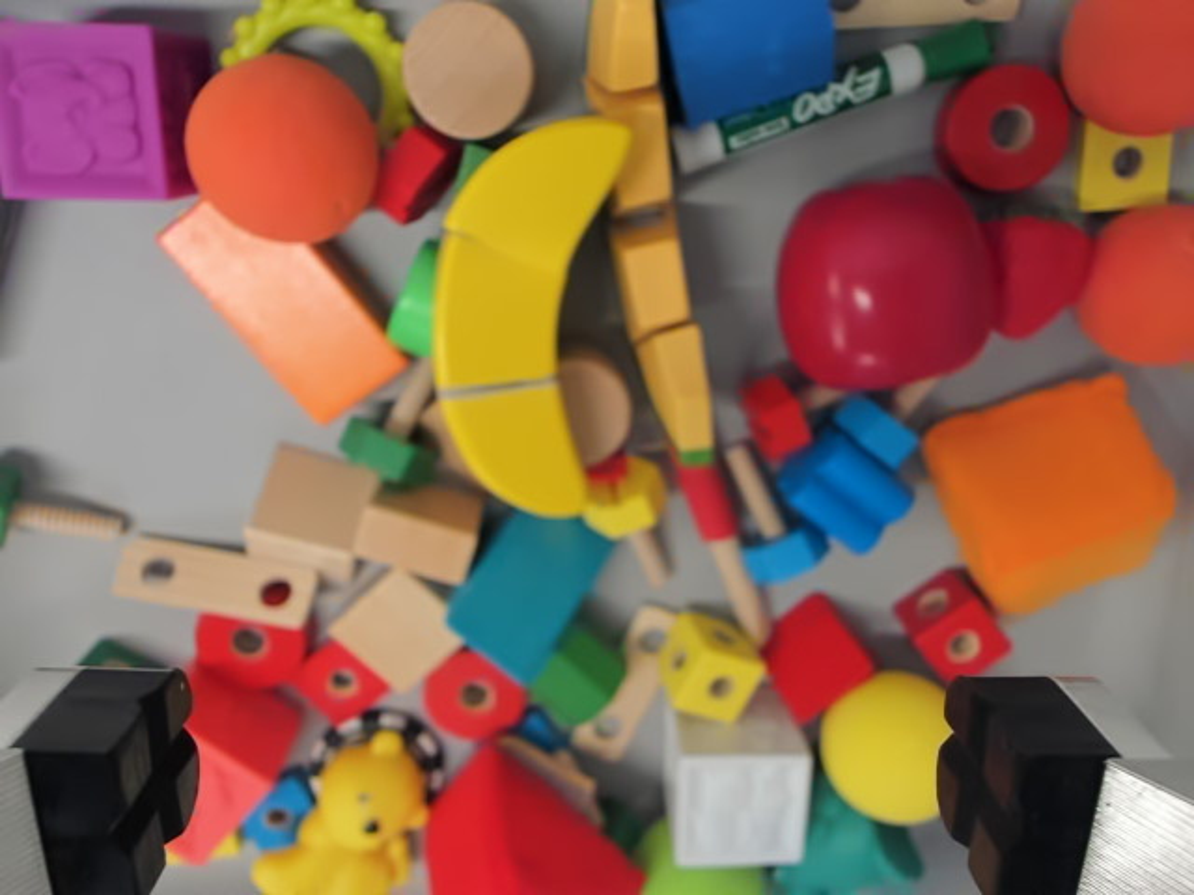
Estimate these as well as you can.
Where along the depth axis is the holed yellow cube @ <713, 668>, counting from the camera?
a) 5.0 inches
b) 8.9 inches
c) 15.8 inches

c

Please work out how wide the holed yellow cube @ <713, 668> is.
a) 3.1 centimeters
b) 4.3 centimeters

b

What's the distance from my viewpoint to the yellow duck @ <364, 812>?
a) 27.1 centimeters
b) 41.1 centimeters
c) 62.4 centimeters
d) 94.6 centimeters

b

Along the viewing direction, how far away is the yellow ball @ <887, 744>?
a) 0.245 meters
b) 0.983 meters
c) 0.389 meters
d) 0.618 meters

c

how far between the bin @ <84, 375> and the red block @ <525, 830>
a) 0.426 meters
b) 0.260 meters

b

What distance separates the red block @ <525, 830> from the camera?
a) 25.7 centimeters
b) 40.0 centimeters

b

